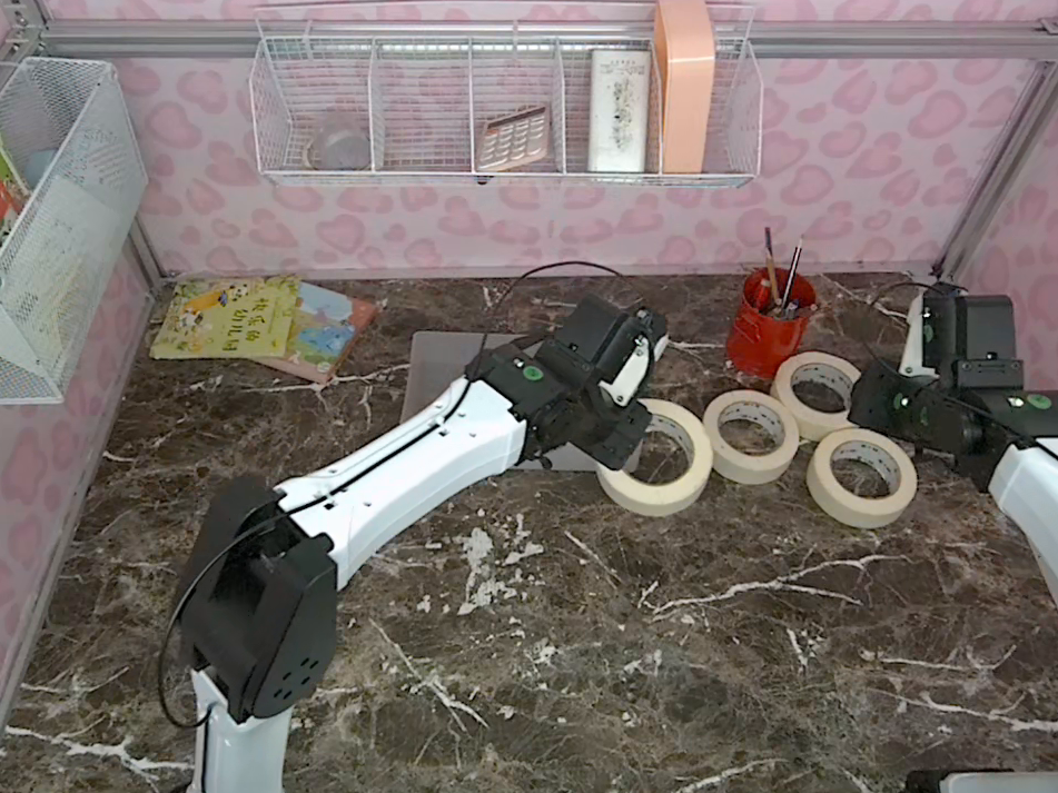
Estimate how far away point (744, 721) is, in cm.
83.6
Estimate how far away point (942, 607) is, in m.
0.91
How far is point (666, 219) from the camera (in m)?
1.21
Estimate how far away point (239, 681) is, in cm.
49.5
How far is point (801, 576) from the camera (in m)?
0.94
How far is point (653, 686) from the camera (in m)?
0.86
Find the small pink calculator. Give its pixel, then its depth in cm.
(507, 139), 96.8 cm
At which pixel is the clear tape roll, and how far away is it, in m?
(340, 139), 0.951 m
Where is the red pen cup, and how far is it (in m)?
(771, 311), 1.029 m
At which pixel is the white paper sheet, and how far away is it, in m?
(59, 236), 0.878 m
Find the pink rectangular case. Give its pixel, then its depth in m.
(684, 28), 0.831 m
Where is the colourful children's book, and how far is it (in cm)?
(293, 323), 116.4 cm
